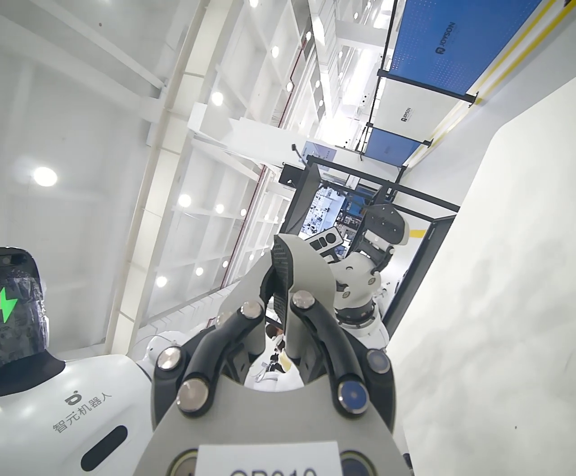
Figure out whether the spot at pixel (103, 80) or the spot at pixel (175, 84) is nearer the camera.
The spot at pixel (103, 80)

What's the depth of the spot at pixel (426, 255) in this frame, in feet? Round it.
3 ft

Estimate depth: the spot at pixel (207, 178). [feet] Round it.
13 ft

I'm wondering how far the spot at pixel (445, 265) is from the spot at pixel (207, 178). [feet] Round it.
13 ft

Find the distance between the spot at pixel (470, 231) and the spot at pixel (168, 247). [feet] Round it.
13 ft

Checking: how far is the spot at pixel (168, 247) from my camera right now, in feet? Round it.
12 ft

What distance is there between the spot at pixel (103, 80) and the spot at pixel (175, 84), in feet? Round it.
3 ft

